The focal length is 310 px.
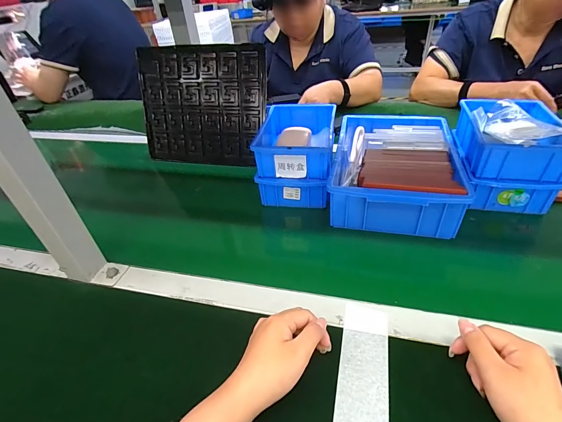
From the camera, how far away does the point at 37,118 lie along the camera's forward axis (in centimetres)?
105.9

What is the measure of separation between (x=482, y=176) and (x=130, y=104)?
1.171 metres

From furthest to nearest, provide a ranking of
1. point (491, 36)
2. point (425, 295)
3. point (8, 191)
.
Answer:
point (491, 36)
point (425, 295)
point (8, 191)

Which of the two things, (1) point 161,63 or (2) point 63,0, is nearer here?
(1) point 161,63

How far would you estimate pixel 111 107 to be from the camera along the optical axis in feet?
3.828

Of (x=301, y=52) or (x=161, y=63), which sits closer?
(x=161, y=63)

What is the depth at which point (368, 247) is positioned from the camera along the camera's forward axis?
0.579 metres

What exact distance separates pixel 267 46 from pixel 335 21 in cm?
22.9

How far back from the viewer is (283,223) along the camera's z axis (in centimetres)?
60.3

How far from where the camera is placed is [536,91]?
699 millimetres

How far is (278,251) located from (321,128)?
274mm

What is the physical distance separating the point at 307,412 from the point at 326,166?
345mm

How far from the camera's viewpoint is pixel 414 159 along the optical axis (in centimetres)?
53.4

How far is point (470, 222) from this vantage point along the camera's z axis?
0.518 metres

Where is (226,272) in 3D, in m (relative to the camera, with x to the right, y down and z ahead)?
(-0.178, 0.204, 1.029)

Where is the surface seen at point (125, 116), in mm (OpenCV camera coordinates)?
(-544, -331, 1094)

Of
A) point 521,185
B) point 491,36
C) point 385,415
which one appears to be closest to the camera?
point 385,415

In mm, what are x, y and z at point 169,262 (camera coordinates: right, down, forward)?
(-393, 180, 1095)

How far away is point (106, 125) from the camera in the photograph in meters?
1.021

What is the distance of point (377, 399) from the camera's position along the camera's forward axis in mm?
311

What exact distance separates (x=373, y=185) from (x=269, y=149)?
0.585 feet

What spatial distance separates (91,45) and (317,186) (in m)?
1.113

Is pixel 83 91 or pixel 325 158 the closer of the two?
pixel 325 158
